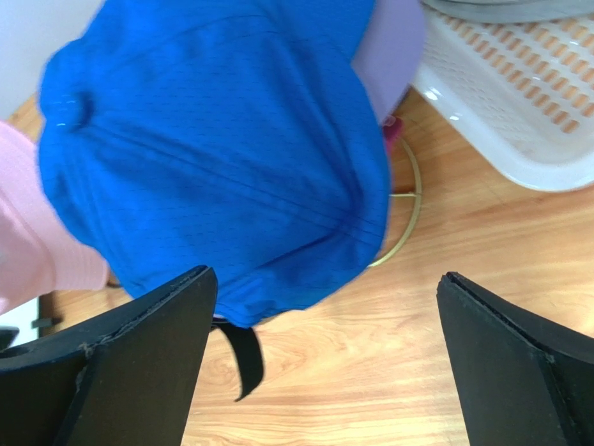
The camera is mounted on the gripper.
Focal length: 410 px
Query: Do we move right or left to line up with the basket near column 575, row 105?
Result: right
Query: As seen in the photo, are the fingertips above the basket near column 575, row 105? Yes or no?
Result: No.
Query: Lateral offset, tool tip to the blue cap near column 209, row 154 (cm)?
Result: left 5.6
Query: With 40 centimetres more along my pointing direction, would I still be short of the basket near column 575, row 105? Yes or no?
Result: No.
